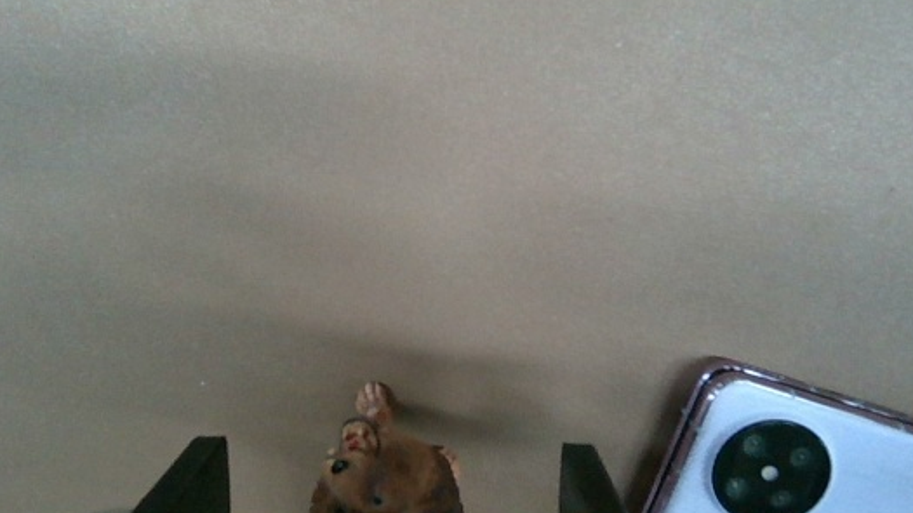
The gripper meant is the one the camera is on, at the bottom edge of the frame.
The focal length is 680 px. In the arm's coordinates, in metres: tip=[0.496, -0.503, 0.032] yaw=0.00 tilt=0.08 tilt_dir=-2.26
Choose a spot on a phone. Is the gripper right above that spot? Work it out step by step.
Phone: at (781, 466)
Spot straight below the gripper: (394, 493)
Offset right in the picture: about 0.102 m
Offset up in the picture: about -0.003 m
Picture right, in the arm's axes = (cos(yaw), sin(yaw)) = (cos(0.00), sin(0.00)) = (1.000, 0.000)
Picture up, in the arm's axes = (-sin(yaw), cos(yaw)) = (0.000, 1.000)
Move = offset right * picture right + offset up * picture up = 0.102 * (1.000, 0.000) + (-0.003) * (0.000, 1.000) = (0.102, -0.003) m
Target = tip + move = (0.496, -0.503) + (0.102, -0.003) = (0.598, -0.506) m
Distance to move = sqrt(0.102^2 + (-0.003)^2) = 0.102 m
Lined up (within 0.02 m)? 0.102 >= 0.02, so no
